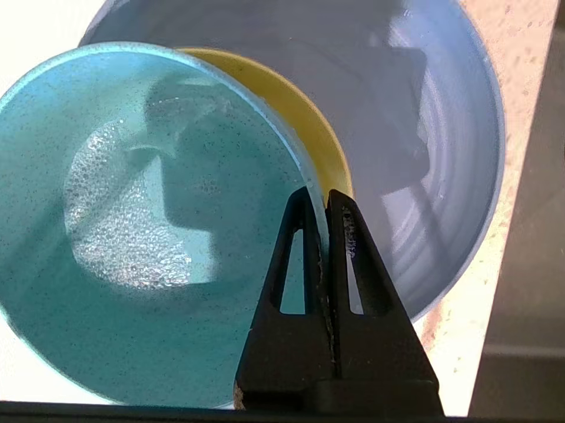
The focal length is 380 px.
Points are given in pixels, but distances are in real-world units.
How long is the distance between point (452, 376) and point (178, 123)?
21.5 centimetres

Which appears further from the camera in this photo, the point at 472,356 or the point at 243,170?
the point at 472,356

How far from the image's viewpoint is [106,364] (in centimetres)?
15.2

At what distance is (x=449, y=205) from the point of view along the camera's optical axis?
0.647 ft

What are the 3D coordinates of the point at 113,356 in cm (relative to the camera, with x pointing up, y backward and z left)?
(-6.0, -15.5, 6.9)

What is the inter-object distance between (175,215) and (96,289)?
0.047 m

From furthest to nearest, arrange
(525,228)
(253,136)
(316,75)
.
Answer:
(525,228), (316,75), (253,136)

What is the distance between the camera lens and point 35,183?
5.92 inches

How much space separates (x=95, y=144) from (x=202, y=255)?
2.54 inches

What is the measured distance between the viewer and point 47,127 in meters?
0.142

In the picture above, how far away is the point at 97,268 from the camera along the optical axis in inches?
6.67

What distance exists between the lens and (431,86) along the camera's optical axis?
0.190m

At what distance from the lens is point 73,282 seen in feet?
0.529

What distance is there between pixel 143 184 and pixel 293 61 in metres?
0.092

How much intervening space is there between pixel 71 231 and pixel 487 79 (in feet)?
0.663

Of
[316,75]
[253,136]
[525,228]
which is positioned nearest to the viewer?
[253,136]

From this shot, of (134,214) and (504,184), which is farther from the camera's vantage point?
(504,184)

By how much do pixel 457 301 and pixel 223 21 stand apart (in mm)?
197

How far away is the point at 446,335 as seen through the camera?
22.6 centimetres

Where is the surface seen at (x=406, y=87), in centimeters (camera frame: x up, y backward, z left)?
(6.2, -19.2, -6.2)

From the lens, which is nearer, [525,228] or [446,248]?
[446,248]

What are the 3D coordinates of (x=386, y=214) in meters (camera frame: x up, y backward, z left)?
(-0.001, -0.204, -0.055)

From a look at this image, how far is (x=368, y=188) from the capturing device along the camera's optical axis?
202mm
